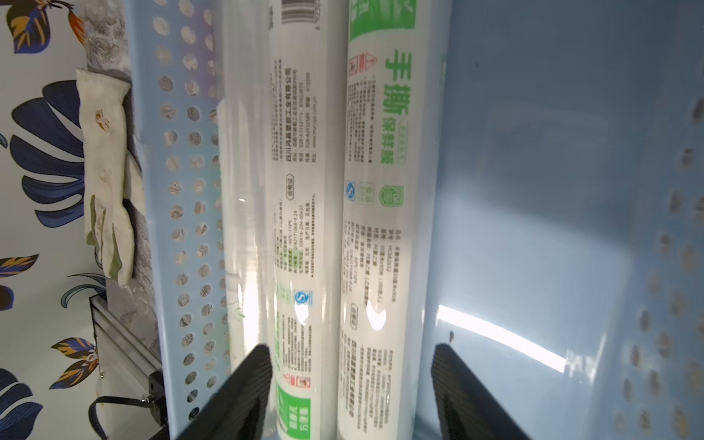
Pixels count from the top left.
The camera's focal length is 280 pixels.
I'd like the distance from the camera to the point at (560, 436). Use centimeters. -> 15.1 cm
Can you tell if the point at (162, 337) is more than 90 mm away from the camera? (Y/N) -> Y
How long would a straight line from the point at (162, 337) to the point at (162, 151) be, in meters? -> 0.112 m
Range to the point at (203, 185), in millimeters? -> 186 mm
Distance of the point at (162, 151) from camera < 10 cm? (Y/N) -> N
